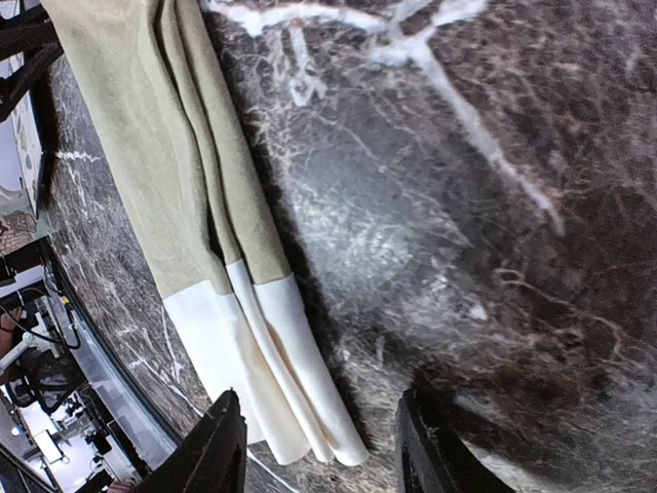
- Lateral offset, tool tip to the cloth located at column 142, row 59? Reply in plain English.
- Laterally, the cloth located at column 142, row 59 lies away from the gripper tips by 60 millimetres to the left.
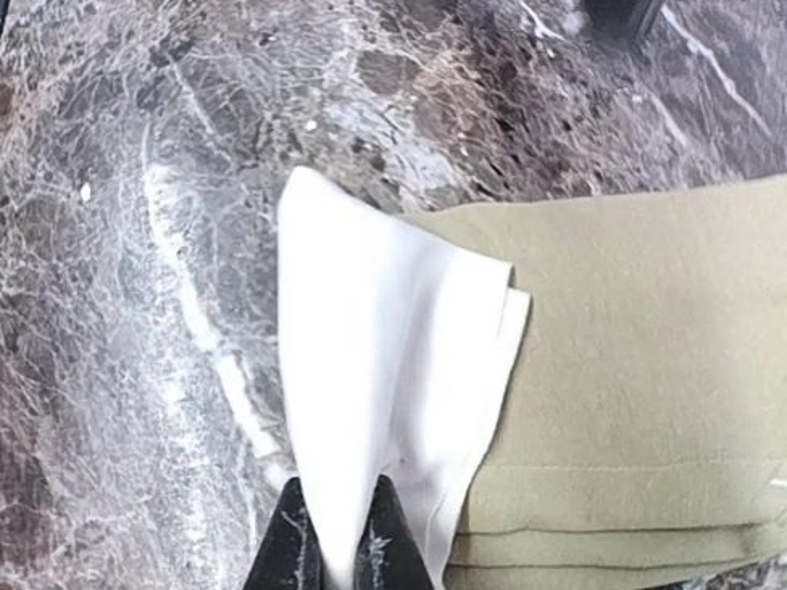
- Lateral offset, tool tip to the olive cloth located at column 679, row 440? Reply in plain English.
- Laterally, the olive cloth located at column 679, row 440 lies away from the gripper tips by 76 millimetres to the right.
